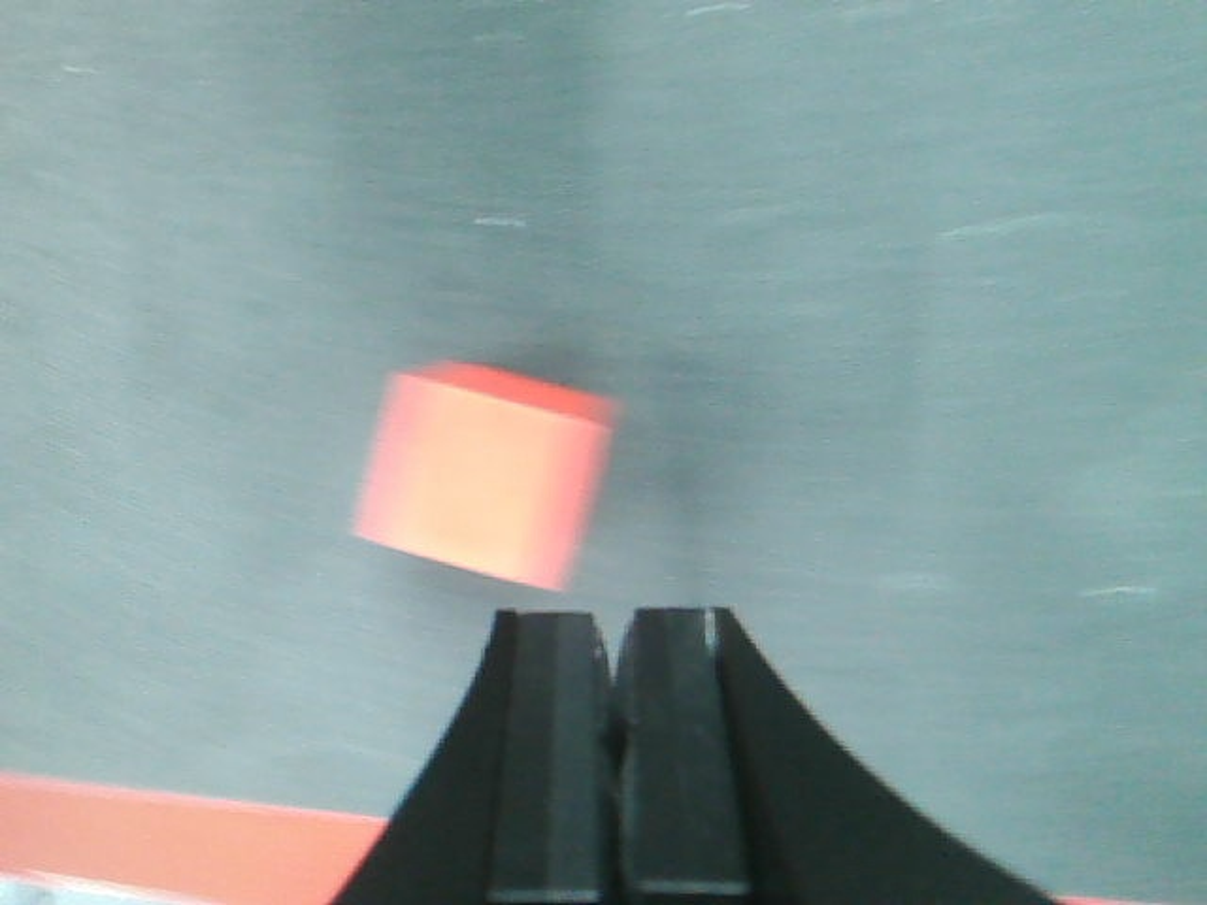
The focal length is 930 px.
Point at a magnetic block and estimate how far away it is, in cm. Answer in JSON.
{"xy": [487, 453], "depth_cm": 18.0}
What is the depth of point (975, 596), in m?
0.205
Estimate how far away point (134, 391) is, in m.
0.222
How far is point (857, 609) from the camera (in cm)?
20.9
